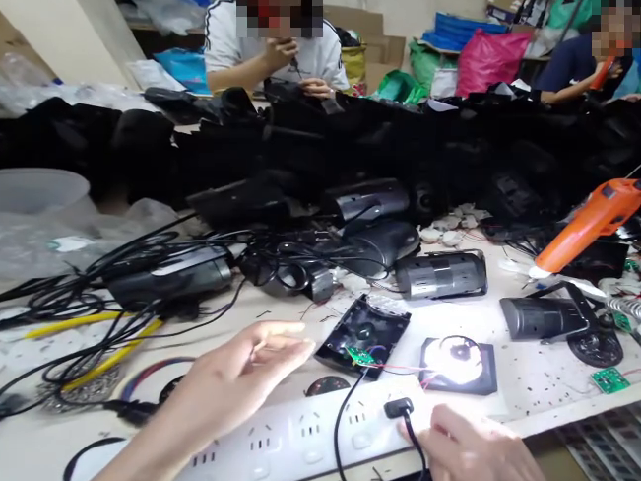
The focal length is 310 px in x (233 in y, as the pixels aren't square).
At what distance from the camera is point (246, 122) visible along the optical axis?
71.8 cm

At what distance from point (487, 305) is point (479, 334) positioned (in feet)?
0.190

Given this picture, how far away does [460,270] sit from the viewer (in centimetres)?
37.1

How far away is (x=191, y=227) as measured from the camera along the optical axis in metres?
0.539

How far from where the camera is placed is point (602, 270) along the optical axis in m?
0.382

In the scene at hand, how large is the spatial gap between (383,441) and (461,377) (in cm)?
10.3

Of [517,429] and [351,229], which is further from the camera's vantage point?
[351,229]

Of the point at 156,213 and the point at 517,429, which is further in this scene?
the point at 156,213

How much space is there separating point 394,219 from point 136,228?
34.4cm

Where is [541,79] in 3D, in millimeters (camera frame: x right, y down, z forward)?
(957, -952, 1203)

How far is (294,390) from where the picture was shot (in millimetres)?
344

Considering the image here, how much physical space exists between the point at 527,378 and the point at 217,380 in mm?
325

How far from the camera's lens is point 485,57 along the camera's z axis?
1.830 metres

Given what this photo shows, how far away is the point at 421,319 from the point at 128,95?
3.196 feet

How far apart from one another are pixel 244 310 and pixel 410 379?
0.236m

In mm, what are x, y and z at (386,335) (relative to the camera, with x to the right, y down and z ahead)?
(80, 156, 371)

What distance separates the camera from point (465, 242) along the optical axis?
501 millimetres

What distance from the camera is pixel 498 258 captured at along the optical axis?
0.459 m

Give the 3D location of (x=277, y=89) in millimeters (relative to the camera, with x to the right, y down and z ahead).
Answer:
(-108, -577, 1008)

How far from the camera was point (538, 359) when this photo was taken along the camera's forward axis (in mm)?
322

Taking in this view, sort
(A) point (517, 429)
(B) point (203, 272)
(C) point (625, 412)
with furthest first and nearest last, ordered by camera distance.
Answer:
(C) point (625, 412), (B) point (203, 272), (A) point (517, 429)

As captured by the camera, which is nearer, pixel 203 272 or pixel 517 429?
pixel 517 429

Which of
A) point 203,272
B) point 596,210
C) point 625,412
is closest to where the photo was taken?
point 596,210
